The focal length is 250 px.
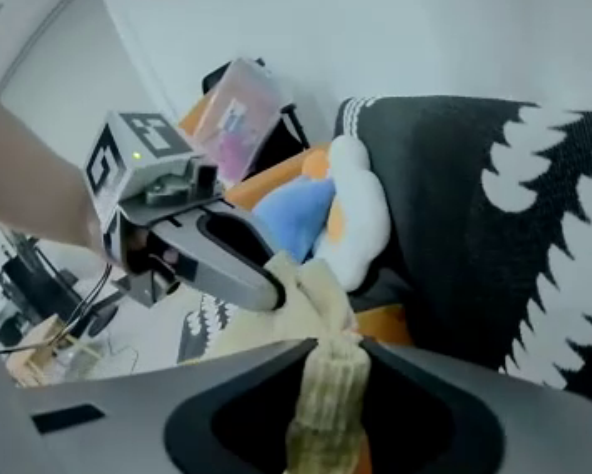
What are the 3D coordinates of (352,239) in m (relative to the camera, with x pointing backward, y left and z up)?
(-0.425, -0.096, -0.005)

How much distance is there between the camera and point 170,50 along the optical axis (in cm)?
141.3

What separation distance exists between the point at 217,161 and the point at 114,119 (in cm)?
118.1

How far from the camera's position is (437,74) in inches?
8.47

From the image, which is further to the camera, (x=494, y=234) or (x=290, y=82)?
(x=290, y=82)

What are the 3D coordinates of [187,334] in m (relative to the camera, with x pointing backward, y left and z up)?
(-0.602, 0.269, -0.239)

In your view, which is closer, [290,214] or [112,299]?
[290,214]

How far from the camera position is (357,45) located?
17.06 inches

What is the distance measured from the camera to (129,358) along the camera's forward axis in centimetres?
148.6

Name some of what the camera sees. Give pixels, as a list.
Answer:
- shorts [311, 463]

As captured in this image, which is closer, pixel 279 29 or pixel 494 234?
pixel 494 234

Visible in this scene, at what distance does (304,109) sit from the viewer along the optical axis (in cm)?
151.7

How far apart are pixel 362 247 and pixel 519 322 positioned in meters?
0.293

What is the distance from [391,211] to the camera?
0.362 metres

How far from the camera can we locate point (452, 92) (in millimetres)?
206

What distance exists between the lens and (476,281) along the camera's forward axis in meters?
0.161

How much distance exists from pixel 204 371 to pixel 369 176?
372mm

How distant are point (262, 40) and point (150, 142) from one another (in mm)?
1646
